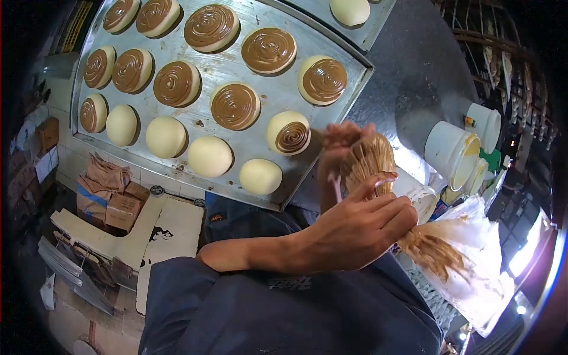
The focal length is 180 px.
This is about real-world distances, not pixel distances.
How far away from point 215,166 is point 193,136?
0.284ft

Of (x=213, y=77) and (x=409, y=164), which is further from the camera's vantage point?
(x=409, y=164)

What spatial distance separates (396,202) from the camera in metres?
0.148

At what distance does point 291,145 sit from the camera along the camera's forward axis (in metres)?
0.364

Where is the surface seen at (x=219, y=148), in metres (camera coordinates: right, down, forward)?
(-0.137, -0.070, 0.352)

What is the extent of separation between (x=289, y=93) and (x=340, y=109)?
0.416ft

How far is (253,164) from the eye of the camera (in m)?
0.376

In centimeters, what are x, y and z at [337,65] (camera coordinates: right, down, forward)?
(10.1, -23.0, 29.1)

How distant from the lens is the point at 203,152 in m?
0.343

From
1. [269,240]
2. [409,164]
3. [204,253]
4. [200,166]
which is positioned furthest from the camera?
[409,164]

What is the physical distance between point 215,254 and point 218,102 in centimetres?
26.7

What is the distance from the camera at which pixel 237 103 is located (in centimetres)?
29.8

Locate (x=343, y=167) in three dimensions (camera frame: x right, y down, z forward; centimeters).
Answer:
(7.3, -2.0, 22.4)

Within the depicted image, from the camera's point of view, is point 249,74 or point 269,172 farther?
point 269,172

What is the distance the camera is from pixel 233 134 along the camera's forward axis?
14.88 inches

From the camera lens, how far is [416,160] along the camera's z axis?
1.766 feet

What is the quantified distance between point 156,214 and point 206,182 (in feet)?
2.749

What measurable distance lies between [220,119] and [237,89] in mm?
65

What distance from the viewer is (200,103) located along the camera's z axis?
1.055 ft

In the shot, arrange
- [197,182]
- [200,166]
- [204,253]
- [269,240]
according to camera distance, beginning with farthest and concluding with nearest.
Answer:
1. [197,182]
2. [200,166]
3. [204,253]
4. [269,240]

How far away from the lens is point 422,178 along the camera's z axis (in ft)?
1.943

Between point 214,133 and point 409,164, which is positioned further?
point 409,164

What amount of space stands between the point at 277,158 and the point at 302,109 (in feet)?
0.438
